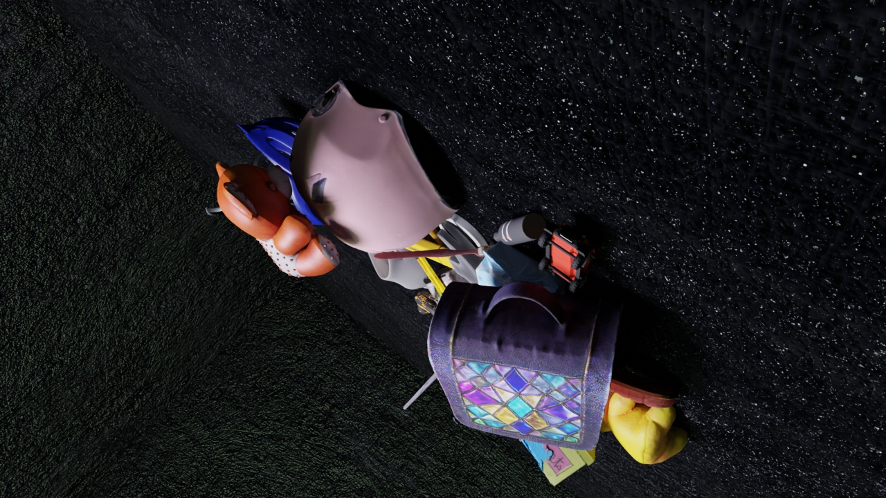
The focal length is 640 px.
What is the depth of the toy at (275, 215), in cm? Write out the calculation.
Edges: (215, 165), (339, 263)
Actual size ≈ 20.1 cm
Size in pixels = √((339 - 215)² + (263 - 165)²) = 158 px
Depth = focal length · actual size / size in pixels = 640 · 20.1 / 158 = 81.4 cm
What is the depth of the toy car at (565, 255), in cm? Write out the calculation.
Edges: (570, 228), (570, 291)
Actual size ≈ 6.6 cm
Size in pixels = 291 - 228 = 63 px
Depth = focal length · actual size / size in pixels = 640 · 6.6 / 63 = 67.0 cm
